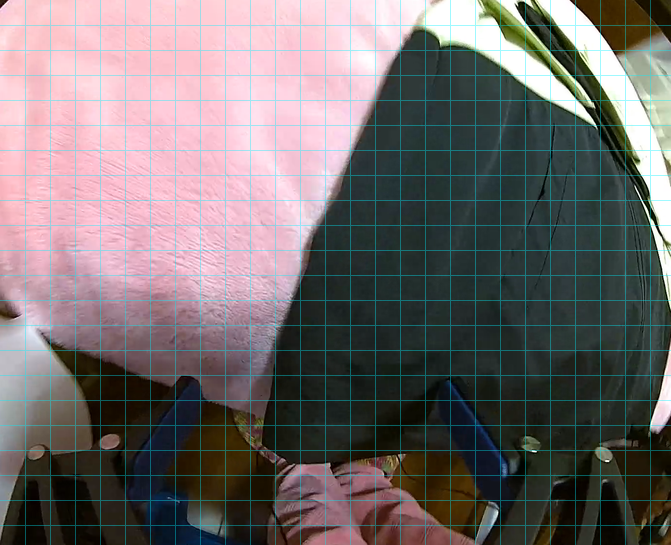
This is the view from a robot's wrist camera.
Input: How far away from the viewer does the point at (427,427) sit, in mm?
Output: 109
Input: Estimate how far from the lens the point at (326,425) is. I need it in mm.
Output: 101
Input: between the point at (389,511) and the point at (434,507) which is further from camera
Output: point at (434,507)
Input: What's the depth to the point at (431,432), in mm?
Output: 109
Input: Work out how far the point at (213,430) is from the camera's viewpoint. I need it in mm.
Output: 556
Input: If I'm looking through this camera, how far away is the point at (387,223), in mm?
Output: 100
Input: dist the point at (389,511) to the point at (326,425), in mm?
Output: 441
